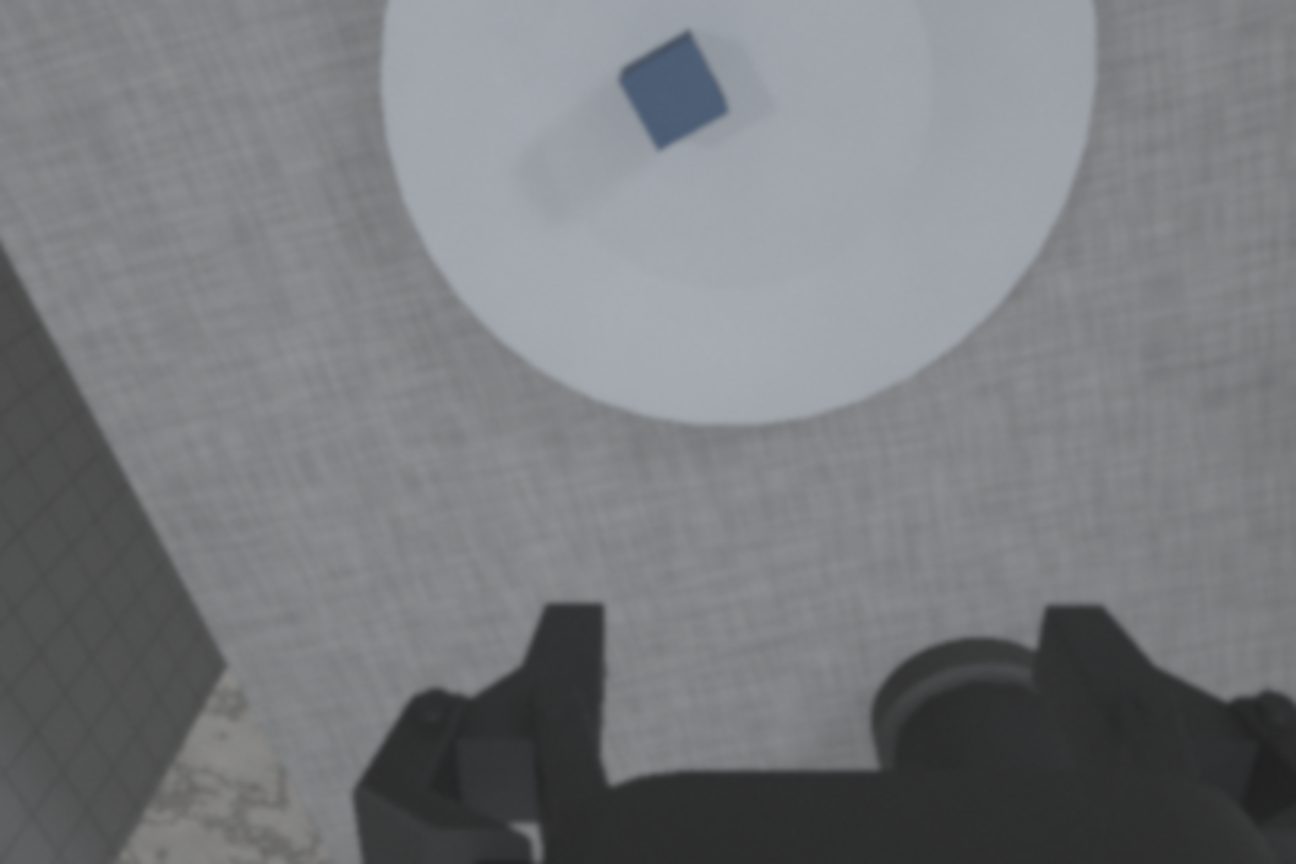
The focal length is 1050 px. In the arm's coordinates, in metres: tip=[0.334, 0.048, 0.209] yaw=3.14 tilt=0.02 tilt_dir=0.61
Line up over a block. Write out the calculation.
Block: pixel (673, 89)
Where the gripper would land: (736, 196)
Offset right in the picture: about -0.023 m
Offset up in the picture: about 0.042 m
Picture right, in the arm's axes = (cos(yaw), sin(yaw)) = (cos(3.14), sin(3.14)) = (-1.000, 0.002)
Picture up, in the arm's axes = (-sin(yaw), cos(yaw)) = (-0.002, -1.000)
Move = offset right * picture right + offset up * picture up = -0.023 * (-1.000, 0.002) + 0.042 * (-0.002, -1.000) = (0.023, -0.042) m
Target = tip + move = (0.334, 0.048) + (0.023, -0.042) = (0.357, 0.006) m
Length of the move = sqrt(0.023^2 + (-0.042)^2) = 0.048 m
Lined up to begin with (within 0.02 m)? 0.048 >= 0.02, so no
